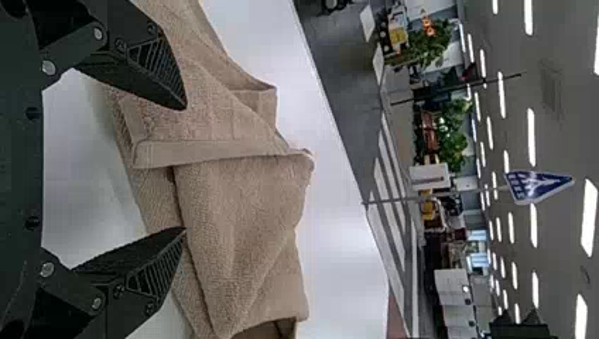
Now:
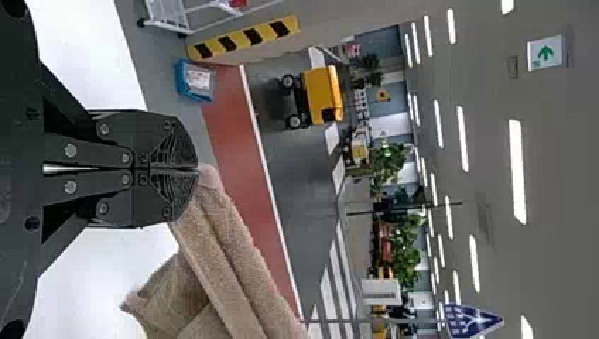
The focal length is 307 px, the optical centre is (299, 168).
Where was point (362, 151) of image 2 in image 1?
[401, 35]
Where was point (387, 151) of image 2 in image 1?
[430, 30]
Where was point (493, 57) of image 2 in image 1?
out of view
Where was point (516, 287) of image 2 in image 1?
[583, 152]
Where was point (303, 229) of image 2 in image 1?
[352, 120]
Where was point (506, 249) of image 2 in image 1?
[575, 114]
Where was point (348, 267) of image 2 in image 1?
[395, 156]
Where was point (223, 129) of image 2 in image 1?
hidden
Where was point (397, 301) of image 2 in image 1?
[446, 183]
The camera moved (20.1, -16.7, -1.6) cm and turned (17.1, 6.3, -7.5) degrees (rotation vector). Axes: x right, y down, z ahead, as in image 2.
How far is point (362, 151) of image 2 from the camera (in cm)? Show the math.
In image 1: (401, 35)
Lens distortion: small
Without the rotation = (401, 35) rotated by (-17.1, -6.3, 7.5) degrees = (368, 147)
Parallax in x = 368 − 362 = 6 px, too small to triangulate
Depth ≈ 875.5 cm
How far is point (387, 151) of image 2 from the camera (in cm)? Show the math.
In image 1: (430, 30)
Lens distortion: small
Without the rotation = (430, 30) rotated by (-17.1, -6.3, 7.5) degrees = (393, 146)
Parallax in x = 393 − 387 = 6 px, too small to triangulate
Depth ≈ 919.8 cm
